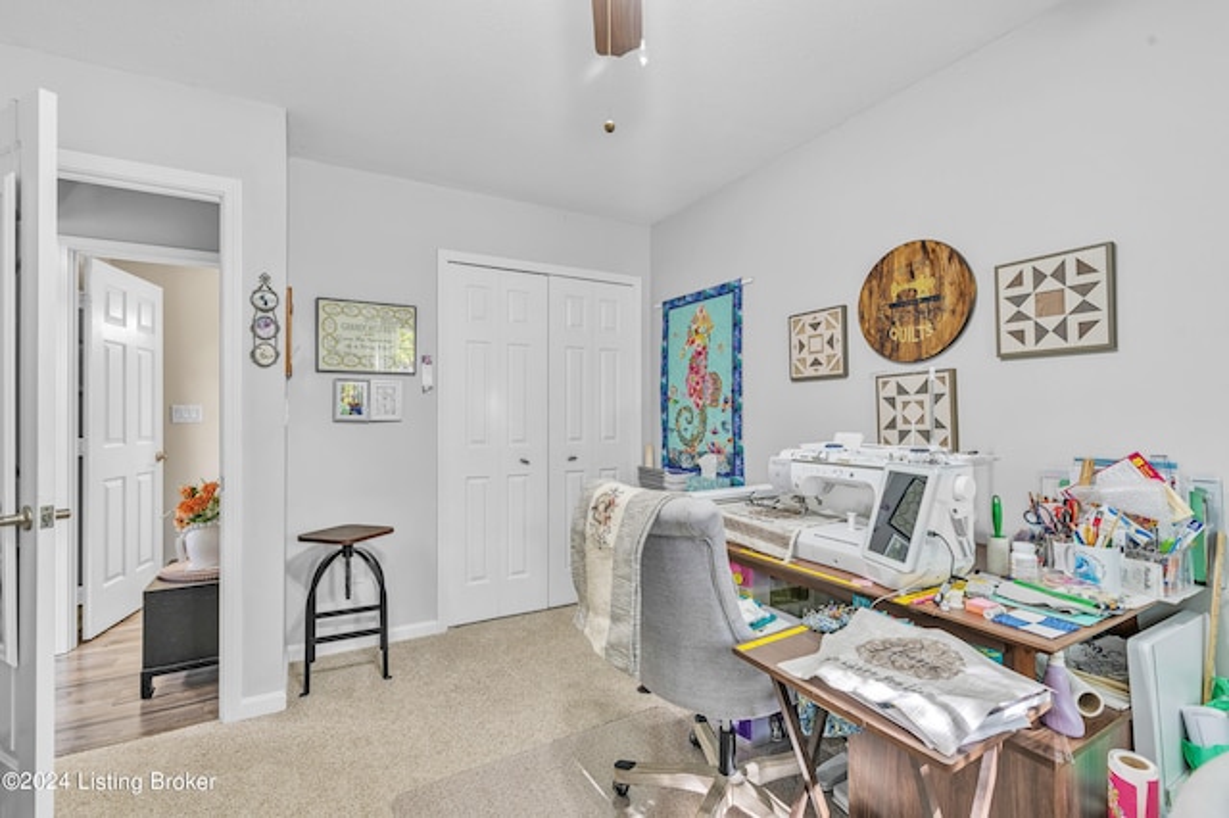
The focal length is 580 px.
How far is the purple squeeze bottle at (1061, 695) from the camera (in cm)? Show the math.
Edges: (1053, 653), (1078, 738)
True size ≈ 19.1 cm
Size in pixels = √((1078 - 1053)² + (738 - 653)²) = 89 px
Depth = focal length · true size / size in pixels = 580 · 19.1 / 89 = 124.5 cm
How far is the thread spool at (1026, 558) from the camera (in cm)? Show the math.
Edges: (1024, 541), (1024, 581)
True size ≈ 11.2 cm
Size in pixels = 581 - 541 = 40 px
Depth = focal length · true size / size in pixels = 580 · 11.2 / 40 = 162.4 cm
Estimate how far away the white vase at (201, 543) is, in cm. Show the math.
Edges: (198, 523), (199, 570)
True size ≈ 21.9 cm
Size in pixels = √((199 - 198)² + (570 - 523)²) = 47 px
Depth = focal length · true size / size in pixels = 580 · 21.9 / 47 = 270.3 cm
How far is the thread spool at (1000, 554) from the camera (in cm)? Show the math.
Edges: (1000, 537), (1000, 576)
True size ≈ 11.7 cm
Size in pixels = 576 - 537 = 39 px
Depth = focal length · true size / size in pixels = 580 · 11.7 / 39 = 174.0 cm
